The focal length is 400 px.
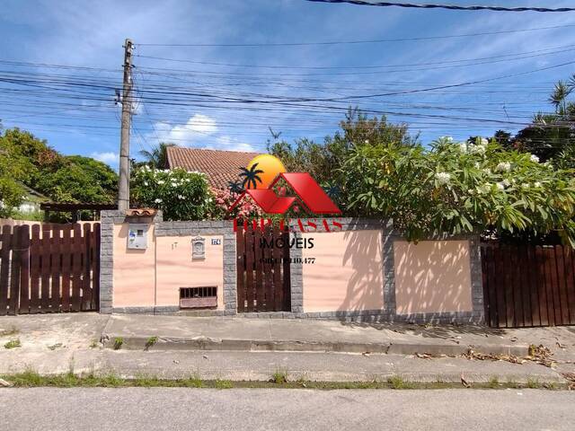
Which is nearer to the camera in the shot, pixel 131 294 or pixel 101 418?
pixel 101 418

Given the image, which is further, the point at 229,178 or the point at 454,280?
the point at 229,178

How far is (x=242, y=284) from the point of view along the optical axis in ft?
22.7

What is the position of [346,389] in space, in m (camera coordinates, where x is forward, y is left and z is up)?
(4.54, -0.67, -1.98)

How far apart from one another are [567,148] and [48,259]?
10632mm

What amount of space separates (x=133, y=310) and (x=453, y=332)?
5.36 meters

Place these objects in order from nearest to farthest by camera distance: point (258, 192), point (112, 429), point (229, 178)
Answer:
point (112, 429) → point (258, 192) → point (229, 178)

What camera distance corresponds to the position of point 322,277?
6.98 metres

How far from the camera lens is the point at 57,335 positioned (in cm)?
563

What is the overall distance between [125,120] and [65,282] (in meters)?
3.74

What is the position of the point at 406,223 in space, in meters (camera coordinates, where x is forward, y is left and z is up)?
(7.07, -2.12, -0.14)

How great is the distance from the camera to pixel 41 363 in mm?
4750

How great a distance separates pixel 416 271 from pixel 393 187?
1615 millimetres

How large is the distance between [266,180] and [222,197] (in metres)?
1.52

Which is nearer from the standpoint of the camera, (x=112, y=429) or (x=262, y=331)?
(x=112, y=429)

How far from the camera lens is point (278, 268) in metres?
7.01

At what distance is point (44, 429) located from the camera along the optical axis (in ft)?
10.6

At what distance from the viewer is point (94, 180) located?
89.7 feet

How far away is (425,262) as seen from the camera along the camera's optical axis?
7121 millimetres

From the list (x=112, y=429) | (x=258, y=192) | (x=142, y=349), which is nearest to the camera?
(x=112, y=429)

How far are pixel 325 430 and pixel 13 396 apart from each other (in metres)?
3.04

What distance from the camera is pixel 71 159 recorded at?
3050 centimetres

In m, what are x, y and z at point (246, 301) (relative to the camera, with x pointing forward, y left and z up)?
(6.93, 0.71, -1.50)
